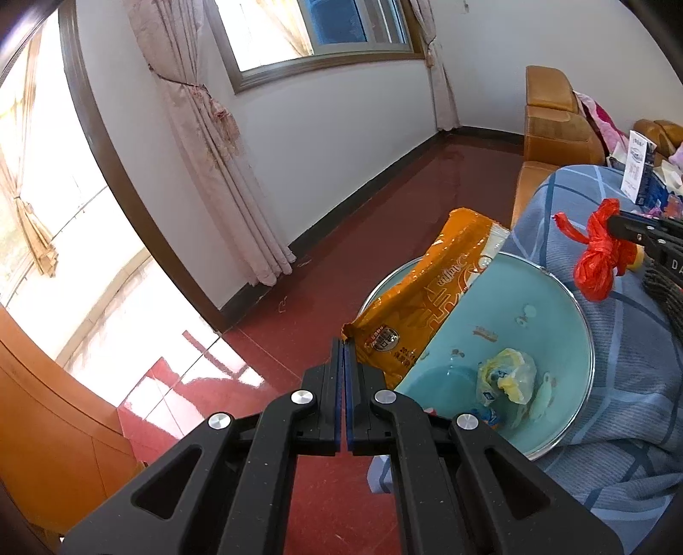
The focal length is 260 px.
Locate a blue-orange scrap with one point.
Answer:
(485, 415)

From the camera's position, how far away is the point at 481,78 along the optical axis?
1.596 m

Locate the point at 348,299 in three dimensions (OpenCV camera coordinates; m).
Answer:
(0.026, 0.080, 1.096)

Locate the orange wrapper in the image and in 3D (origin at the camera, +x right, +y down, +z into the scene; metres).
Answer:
(427, 299), at (0.046, 0.010, 0.135)

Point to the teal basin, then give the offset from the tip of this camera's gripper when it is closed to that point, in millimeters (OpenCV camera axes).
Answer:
(533, 281), offset (202, -33, 93)

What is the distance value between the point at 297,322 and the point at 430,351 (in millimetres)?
773

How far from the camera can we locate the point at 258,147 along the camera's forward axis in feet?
3.145

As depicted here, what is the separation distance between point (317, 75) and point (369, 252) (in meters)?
0.956

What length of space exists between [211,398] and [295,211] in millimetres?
924

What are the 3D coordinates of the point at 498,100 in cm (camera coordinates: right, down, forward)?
(143.5, -164.9, 165.9)

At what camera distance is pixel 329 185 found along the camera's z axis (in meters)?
1.349

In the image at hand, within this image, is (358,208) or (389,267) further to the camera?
(358,208)

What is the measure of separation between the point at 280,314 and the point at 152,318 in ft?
3.271

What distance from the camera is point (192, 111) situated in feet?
1.971

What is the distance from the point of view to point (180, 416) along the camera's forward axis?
84.3 cm

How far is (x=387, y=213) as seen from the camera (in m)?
1.495

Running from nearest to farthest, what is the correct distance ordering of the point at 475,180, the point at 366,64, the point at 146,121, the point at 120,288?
the point at 146,121 < the point at 366,64 < the point at 475,180 < the point at 120,288

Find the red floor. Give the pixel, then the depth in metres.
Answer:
(341, 239), 1.413 metres

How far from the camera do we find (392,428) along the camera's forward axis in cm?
6.6

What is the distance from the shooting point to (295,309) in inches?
44.15

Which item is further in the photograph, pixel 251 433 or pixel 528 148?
pixel 528 148
